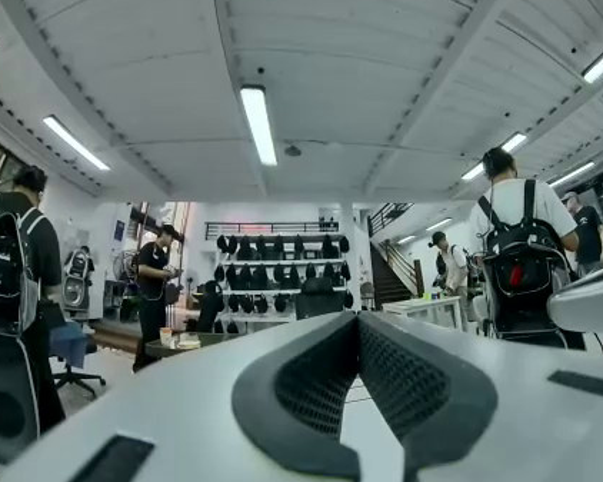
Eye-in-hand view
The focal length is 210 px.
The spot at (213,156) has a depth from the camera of 310 cm.
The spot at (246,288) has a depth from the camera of 327 cm.
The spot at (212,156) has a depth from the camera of 310 cm.
